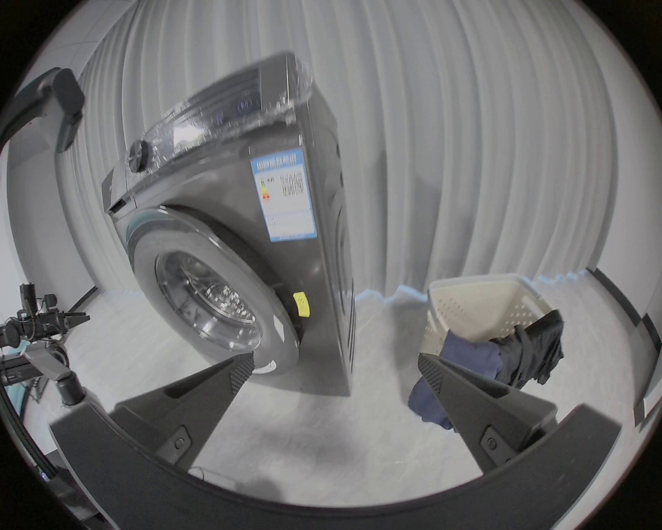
Work out how far the laundry basket at 483,304 is from the camera's viewpoint. (in cm)
Answer: 51.6 cm
distance from camera to point 424,150 (cm)?
Answer: 60.0 cm
distance point 424,150 and the laundry basket at 483,304
(in cm)
Answer: 63.3 cm
Where along the depth axis is point 317,341, counting from the camera (cm)?
Answer: 35.8 cm
Do you think point 426,226 or point 247,420 is closer to the camera?
Answer: point 247,420
Is point 381,334 more in the foreground than point 304,397? Write 1 for yes and 0 for no.
Answer: 0
Give the depth of point 308,190 relative to the camera. (in cm)
Answer: 20.1 cm
